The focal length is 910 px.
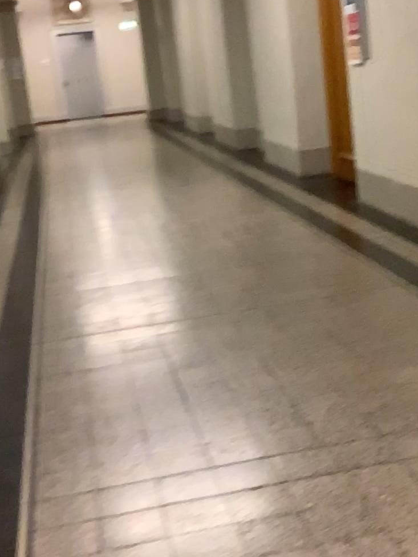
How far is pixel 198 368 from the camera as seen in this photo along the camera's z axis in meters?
4.17

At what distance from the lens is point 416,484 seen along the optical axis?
9.63 feet

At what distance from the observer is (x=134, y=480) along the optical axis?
3182mm

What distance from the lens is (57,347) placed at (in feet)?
15.2

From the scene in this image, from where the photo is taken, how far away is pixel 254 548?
8.80 ft

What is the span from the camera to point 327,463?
3.15 m

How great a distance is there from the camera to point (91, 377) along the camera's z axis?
419 cm
